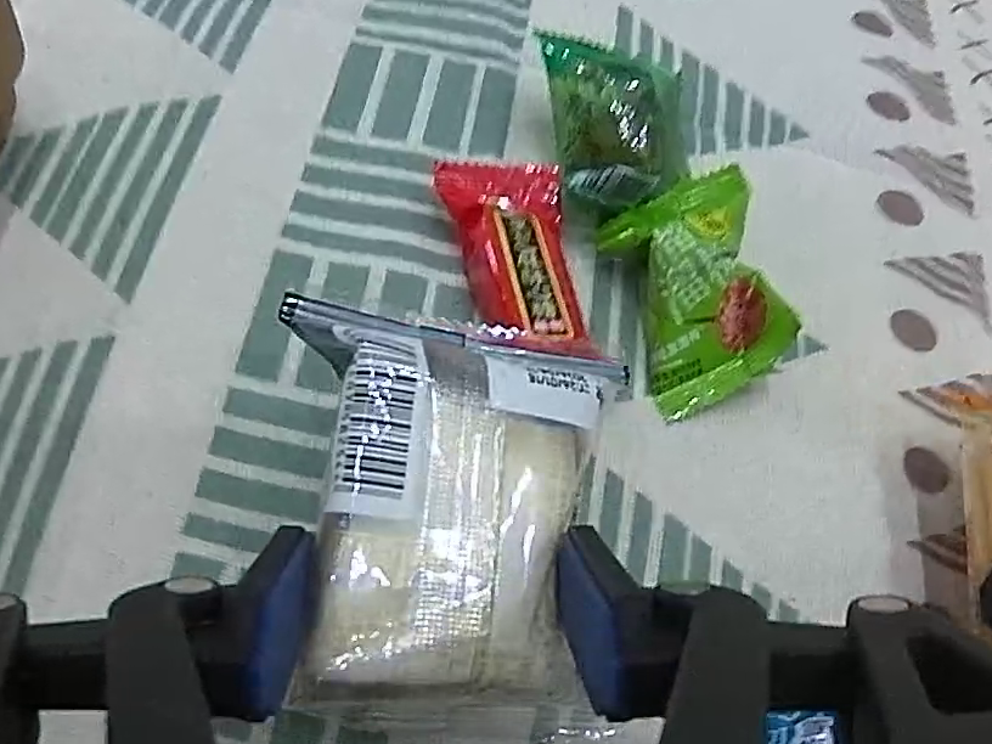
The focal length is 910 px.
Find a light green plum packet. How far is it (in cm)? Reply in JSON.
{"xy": [721, 323], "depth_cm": 21.8}
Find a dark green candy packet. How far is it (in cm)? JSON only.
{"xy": [619, 110], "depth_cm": 23.3}
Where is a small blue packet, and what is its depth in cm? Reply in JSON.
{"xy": [801, 740], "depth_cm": 15.3}
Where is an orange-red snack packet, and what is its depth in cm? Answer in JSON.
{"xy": [505, 214], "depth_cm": 22.3}
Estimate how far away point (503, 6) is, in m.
0.29
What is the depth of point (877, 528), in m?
0.21
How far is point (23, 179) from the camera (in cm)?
22.6
